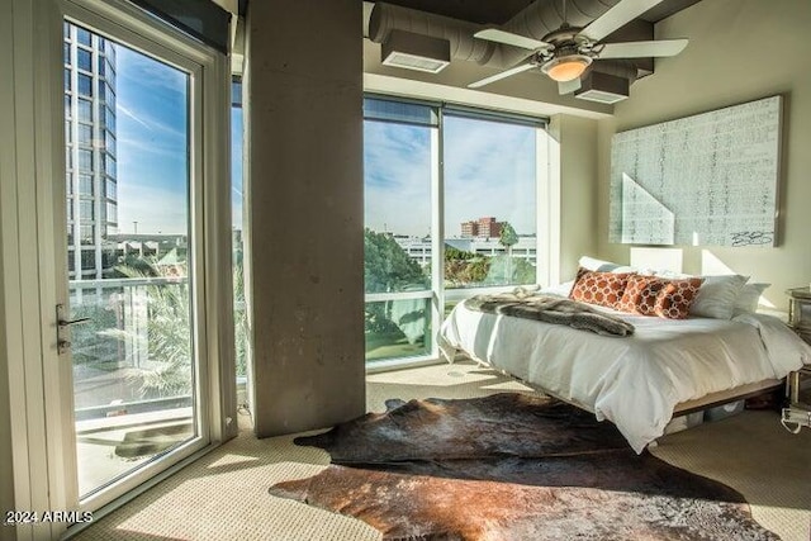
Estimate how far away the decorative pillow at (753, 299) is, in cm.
345.5
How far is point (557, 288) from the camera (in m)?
4.574
